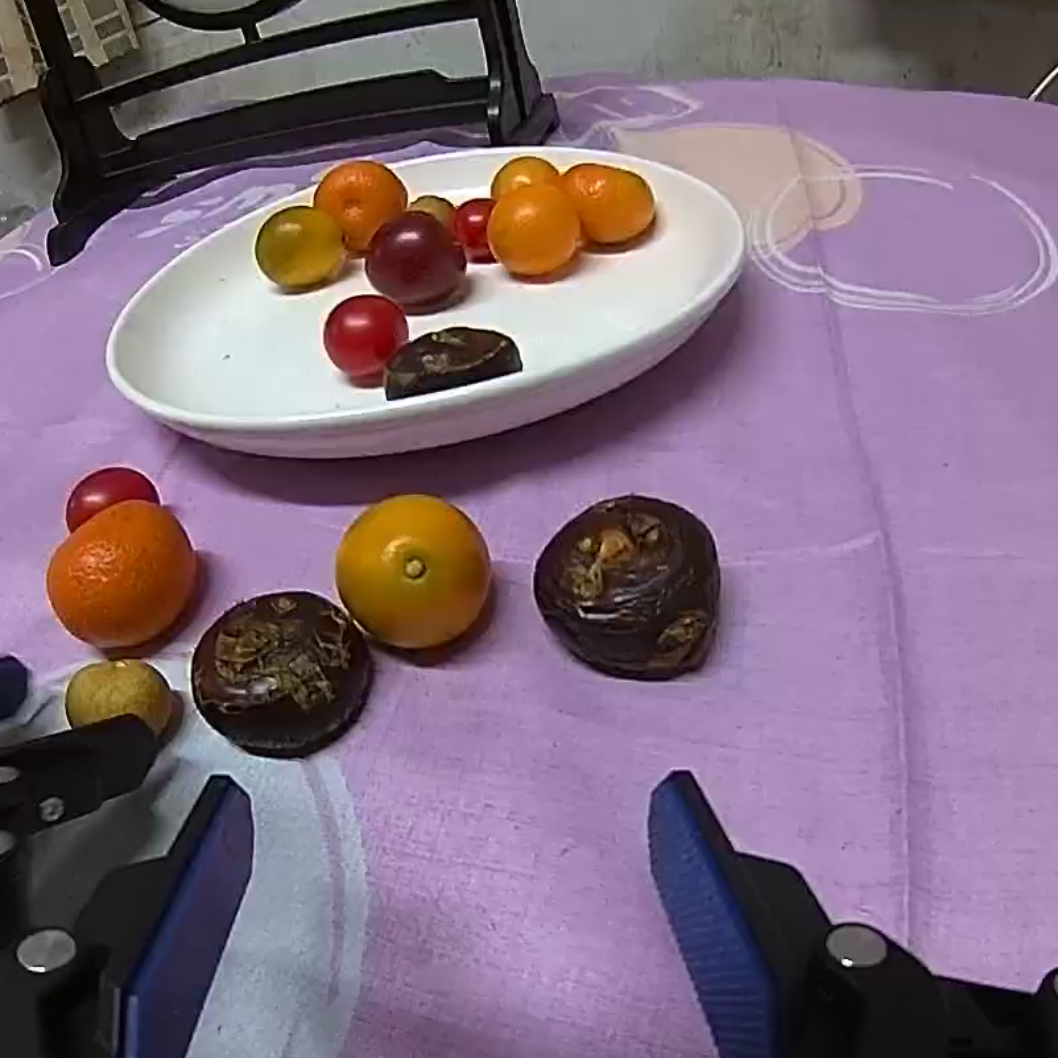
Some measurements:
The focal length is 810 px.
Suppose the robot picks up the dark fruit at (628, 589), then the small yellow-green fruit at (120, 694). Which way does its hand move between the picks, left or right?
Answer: left
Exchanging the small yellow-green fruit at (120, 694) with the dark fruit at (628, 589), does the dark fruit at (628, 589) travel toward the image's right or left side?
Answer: left
